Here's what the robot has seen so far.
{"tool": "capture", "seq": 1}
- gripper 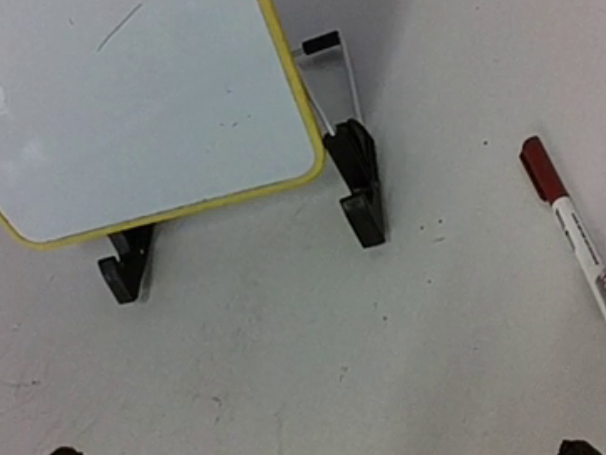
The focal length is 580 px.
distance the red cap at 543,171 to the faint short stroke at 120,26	0.225 m
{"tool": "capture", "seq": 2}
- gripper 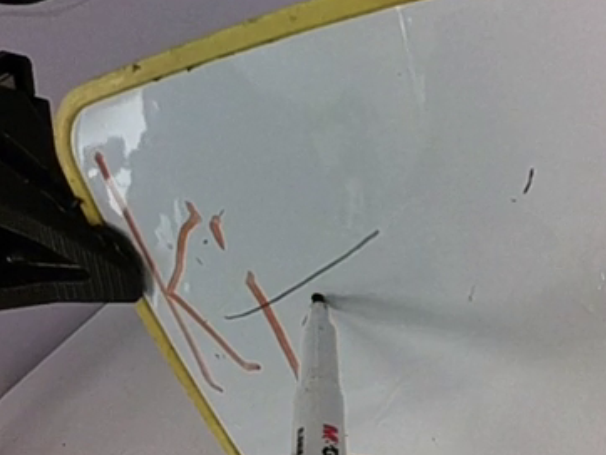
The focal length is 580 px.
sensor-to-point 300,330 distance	0.151 m
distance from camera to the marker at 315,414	0.104 m
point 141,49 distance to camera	0.547 m
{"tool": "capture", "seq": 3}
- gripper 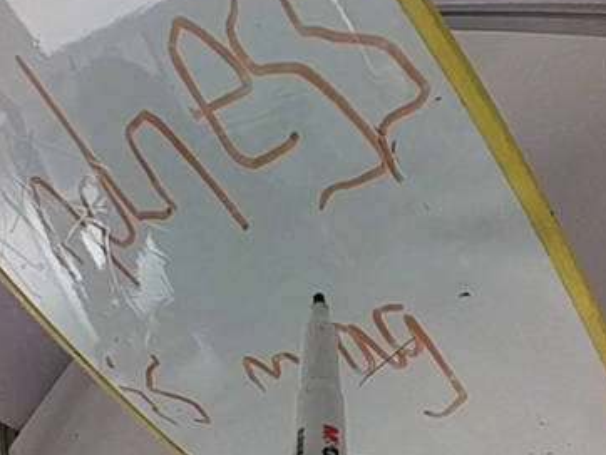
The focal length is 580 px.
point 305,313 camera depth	0.193 m
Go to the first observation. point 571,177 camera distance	0.287 m
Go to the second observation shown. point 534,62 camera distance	0.094 m
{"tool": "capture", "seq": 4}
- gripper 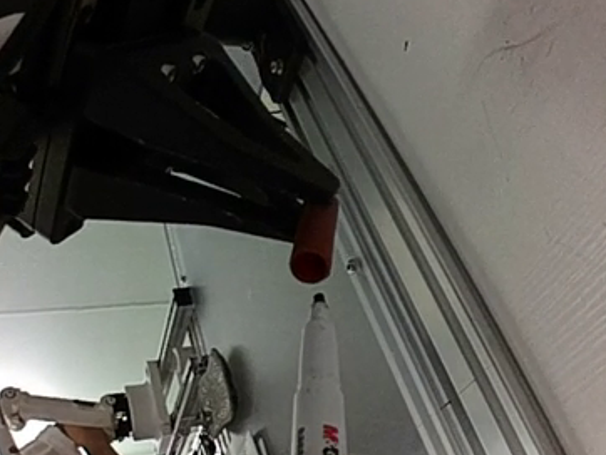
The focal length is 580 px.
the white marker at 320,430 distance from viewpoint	0.099 m
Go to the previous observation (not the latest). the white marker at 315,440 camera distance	0.098 m
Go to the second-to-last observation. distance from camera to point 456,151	0.144 m
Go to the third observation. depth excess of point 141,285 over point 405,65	0.074 m
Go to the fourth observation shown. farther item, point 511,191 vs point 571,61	point 511,191
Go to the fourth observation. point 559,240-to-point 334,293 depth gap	0.195 m
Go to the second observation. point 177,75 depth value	0.124 m
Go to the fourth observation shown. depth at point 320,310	0.134 m
